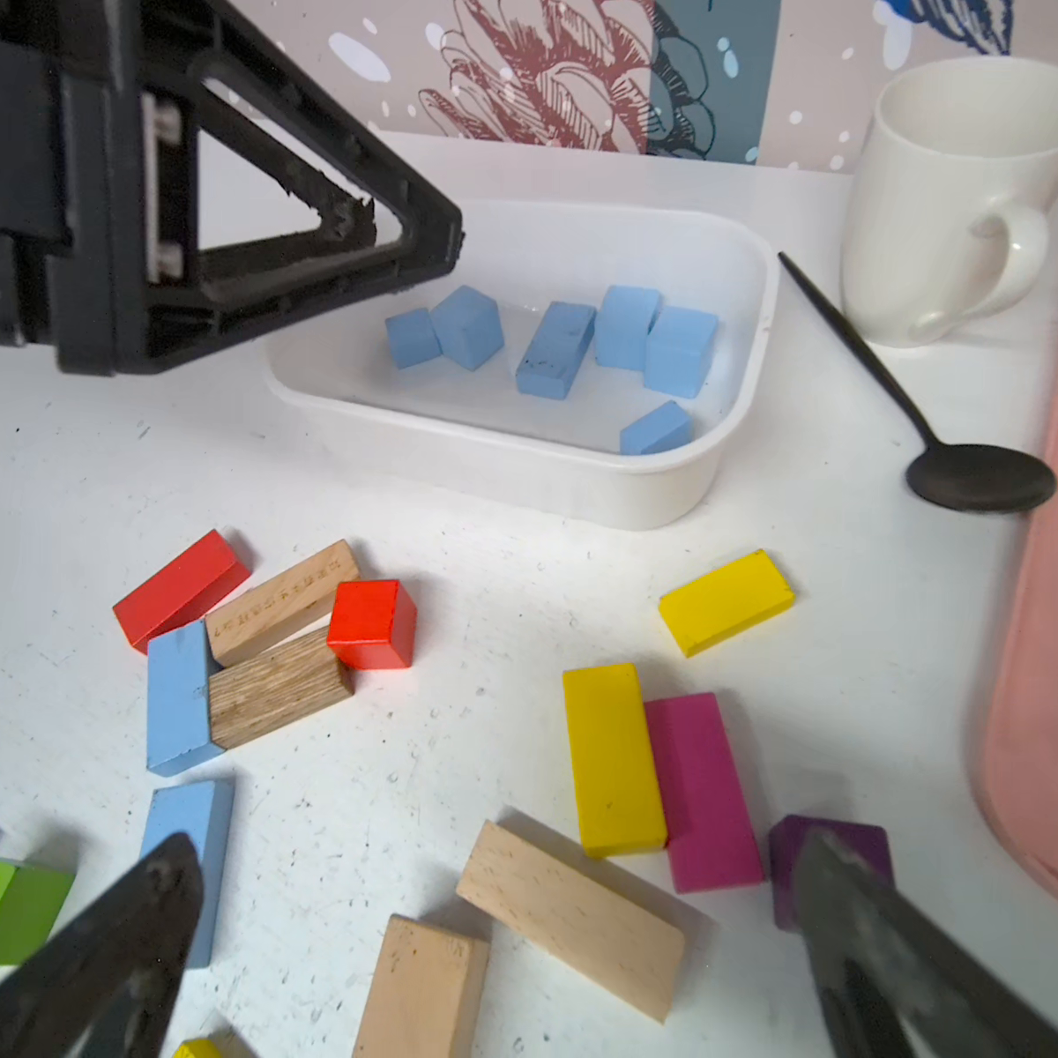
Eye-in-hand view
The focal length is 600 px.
> I want a half-size crop that excludes the pink block at column 711, row 839. Which half do I discard, left or right?
right
> Hit the pink block at column 711, row 839 sideways toward the farthest side edge of the frame. Which way is that, right or left?
left
